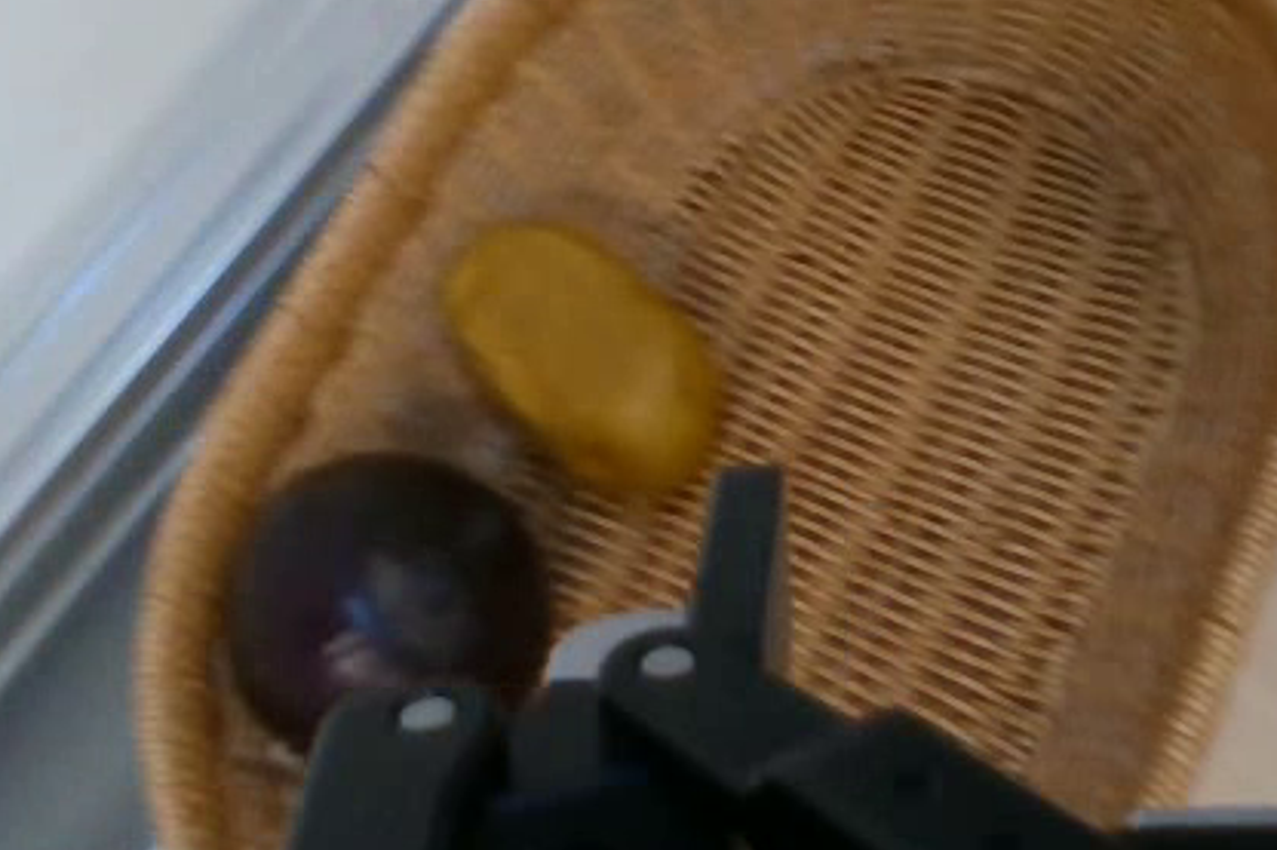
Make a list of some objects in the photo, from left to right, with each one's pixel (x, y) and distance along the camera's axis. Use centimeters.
dark purple fruit: [363, 569]; 44.3 cm
yellow potato: [600, 366]; 47.9 cm

